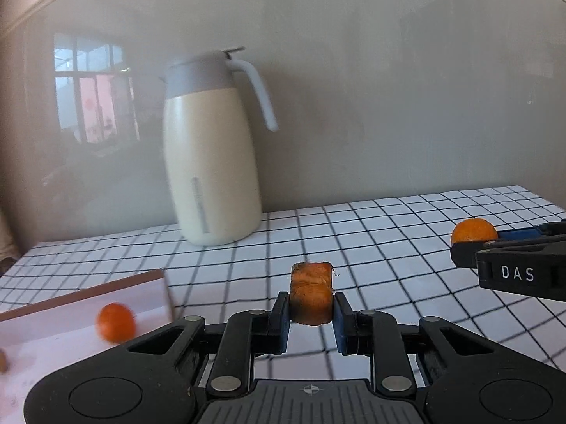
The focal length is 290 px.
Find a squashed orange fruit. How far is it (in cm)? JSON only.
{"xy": [311, 293], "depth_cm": 14.1}
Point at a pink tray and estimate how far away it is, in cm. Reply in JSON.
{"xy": [69, 311], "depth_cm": 22.6}
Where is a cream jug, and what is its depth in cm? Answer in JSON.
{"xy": [210, 155], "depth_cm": 35.4}
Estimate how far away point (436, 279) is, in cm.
30.1
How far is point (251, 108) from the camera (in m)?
0.437
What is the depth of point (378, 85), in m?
0.452
